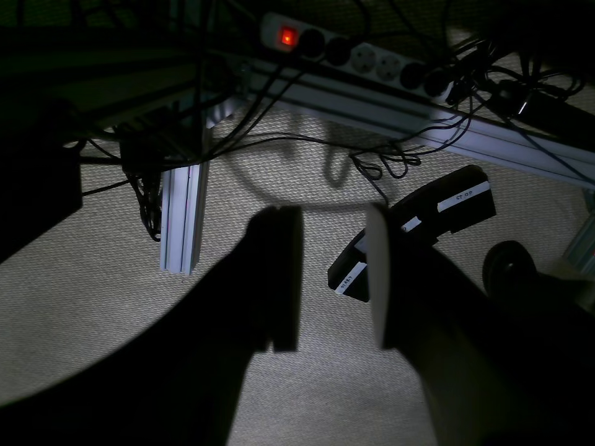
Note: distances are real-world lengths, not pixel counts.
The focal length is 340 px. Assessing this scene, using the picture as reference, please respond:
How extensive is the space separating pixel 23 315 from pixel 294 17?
0.87 meters

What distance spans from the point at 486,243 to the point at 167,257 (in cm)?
65.1

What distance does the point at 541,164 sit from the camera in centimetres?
54.2

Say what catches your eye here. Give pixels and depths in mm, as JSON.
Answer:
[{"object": "red light", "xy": [287, 36], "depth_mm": 524}, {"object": "caster wheel", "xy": [507, 267], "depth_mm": 675}]

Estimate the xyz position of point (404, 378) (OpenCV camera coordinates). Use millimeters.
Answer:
(287, 416, 884)

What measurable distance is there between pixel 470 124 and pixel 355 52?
222mm

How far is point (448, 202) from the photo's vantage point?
24.30 inches

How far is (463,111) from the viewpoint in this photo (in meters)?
0.54

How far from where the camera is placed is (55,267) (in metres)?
0.77

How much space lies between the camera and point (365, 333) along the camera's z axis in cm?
80.2

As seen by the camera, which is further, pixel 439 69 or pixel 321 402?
pixel 321 402

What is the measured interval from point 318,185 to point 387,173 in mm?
134

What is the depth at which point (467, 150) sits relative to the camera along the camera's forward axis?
55.2cm

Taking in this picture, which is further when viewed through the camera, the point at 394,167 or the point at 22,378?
the point at 22,378

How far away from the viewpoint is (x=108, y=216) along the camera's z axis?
0.71 m

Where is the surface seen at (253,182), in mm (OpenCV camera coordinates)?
(-81, -78, 660)

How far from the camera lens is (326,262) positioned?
73.7cm

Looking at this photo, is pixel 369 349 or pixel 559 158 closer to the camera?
pixel 559 158
